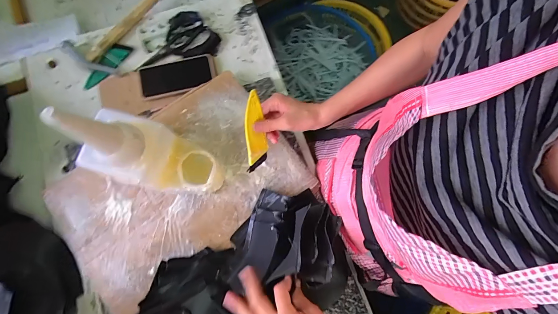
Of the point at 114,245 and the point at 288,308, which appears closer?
the point at 288,308

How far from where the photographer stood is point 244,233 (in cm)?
53.8

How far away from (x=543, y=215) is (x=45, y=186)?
75.5 centimetres

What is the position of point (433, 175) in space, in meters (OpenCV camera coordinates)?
(0.134, 0.016, 0.246)

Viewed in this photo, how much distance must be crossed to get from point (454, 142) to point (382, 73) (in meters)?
0.248

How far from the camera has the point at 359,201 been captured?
43.3 centimetres

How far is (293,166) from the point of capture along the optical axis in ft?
1.853

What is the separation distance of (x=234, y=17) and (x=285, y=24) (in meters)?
0.692

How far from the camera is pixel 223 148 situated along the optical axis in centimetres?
57.6

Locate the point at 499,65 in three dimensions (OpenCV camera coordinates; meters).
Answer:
(0.144, -0.060, 0.185)

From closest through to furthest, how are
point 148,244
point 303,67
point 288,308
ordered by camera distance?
point 288,308
point 148,244
point 303,67

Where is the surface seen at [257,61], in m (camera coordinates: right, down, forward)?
(-0.049, -0.216, 0.640)

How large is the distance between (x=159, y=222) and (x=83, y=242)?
0.144 m

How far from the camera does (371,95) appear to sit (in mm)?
474

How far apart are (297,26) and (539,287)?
133.9 cm

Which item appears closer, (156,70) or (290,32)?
(156,70)

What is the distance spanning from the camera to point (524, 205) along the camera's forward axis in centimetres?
18.4

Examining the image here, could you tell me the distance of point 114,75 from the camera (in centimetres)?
62.5

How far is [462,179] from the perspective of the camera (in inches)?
9.37

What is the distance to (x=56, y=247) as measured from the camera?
0.547 m

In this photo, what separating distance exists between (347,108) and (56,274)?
2.011 feet

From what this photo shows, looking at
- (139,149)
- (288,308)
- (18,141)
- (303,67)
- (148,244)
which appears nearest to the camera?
(288,308)
